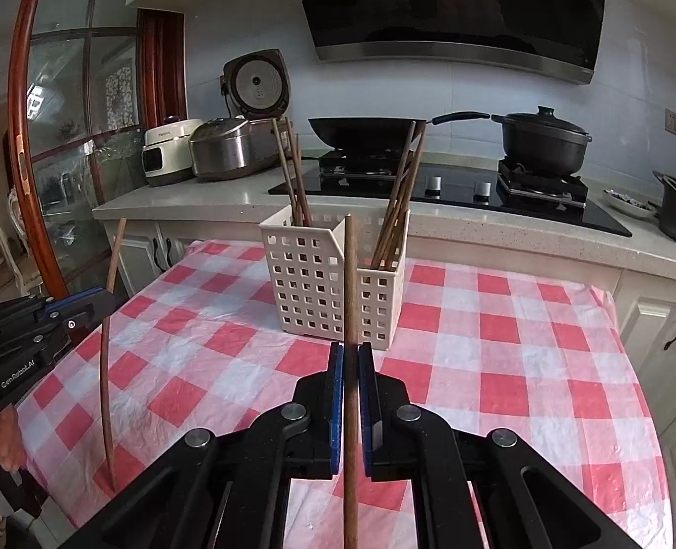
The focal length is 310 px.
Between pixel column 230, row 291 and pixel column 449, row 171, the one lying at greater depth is pixel column 449, row 171.
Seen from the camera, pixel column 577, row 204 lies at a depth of 54.4 cm.
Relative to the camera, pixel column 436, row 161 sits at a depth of 93.7 cm.
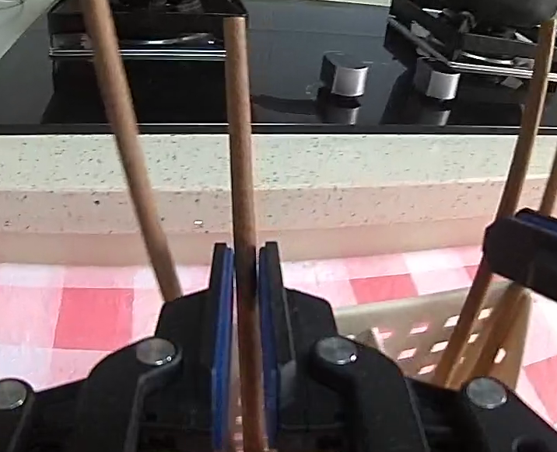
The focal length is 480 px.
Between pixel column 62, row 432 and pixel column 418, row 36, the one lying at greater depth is pixel column 418, row 36.
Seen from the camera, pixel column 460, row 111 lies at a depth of 45.4 cm.
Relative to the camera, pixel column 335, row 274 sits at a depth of 39.7 cm.
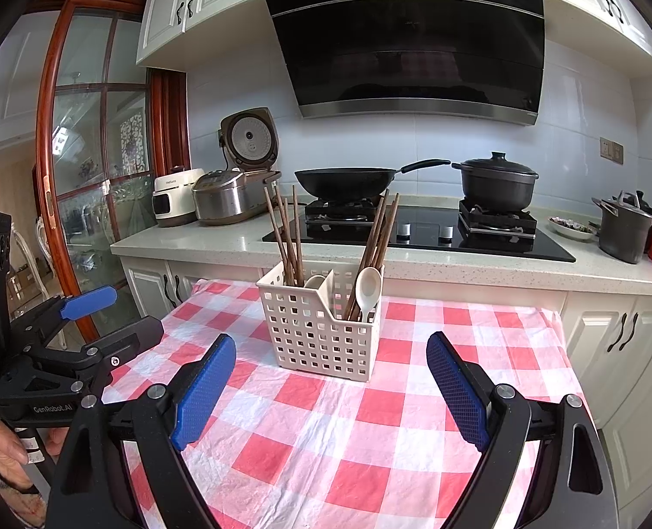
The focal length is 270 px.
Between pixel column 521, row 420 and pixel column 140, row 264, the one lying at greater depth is pixel column 140, row 264.
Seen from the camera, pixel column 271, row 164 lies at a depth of 106.4 cm.
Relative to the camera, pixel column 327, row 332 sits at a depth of 32.6 cm.
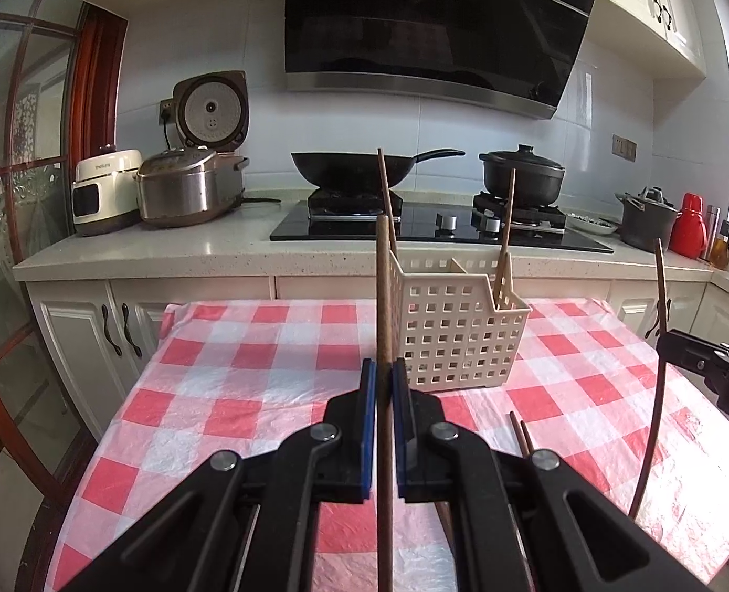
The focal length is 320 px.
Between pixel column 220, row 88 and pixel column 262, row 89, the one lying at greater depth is pixel column 262, row 89.
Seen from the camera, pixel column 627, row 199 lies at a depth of 70.1 cm.
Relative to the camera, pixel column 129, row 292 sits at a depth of 54.0 cm.
